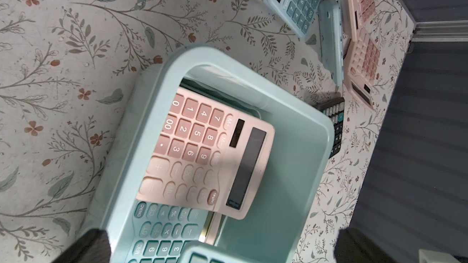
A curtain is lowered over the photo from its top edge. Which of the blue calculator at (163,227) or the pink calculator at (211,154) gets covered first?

the pink calculator

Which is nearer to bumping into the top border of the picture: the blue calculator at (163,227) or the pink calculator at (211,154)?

the pink calculator

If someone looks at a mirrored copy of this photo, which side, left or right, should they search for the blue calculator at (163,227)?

right

